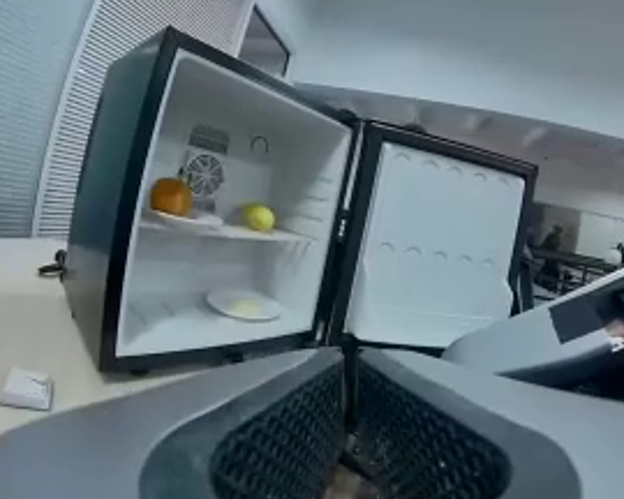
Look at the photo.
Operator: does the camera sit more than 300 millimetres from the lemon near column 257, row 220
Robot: Yes.
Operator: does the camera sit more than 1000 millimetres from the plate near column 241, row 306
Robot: No.
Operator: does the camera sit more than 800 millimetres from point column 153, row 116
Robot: No.
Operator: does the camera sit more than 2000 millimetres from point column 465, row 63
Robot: Yes.
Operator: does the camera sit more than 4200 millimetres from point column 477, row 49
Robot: No.
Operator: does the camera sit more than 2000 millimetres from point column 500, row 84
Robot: Yes.
